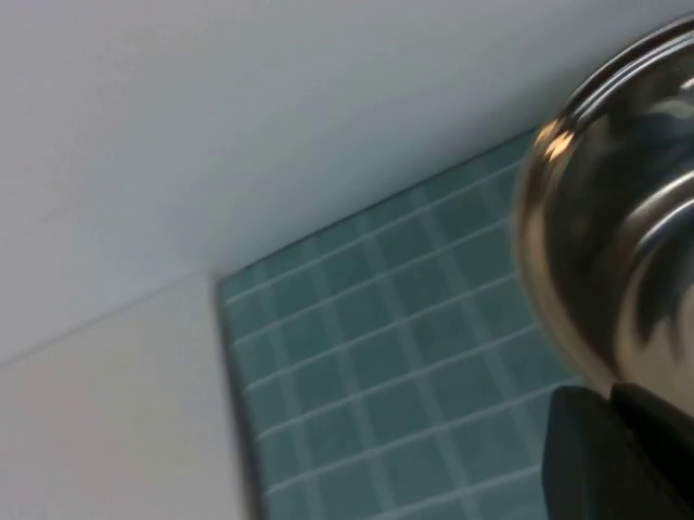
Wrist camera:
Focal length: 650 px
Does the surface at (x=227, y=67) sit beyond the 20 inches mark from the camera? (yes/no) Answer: no
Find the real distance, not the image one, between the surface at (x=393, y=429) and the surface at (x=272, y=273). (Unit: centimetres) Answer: approx 18.0 centimetres
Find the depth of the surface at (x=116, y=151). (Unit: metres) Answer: I'd estimate 0.417 metres.
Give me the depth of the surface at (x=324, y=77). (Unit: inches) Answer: It's about 15.8 inches away.
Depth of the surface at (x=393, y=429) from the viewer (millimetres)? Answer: 423 millimetres or so.
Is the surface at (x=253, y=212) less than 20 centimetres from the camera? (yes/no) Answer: no
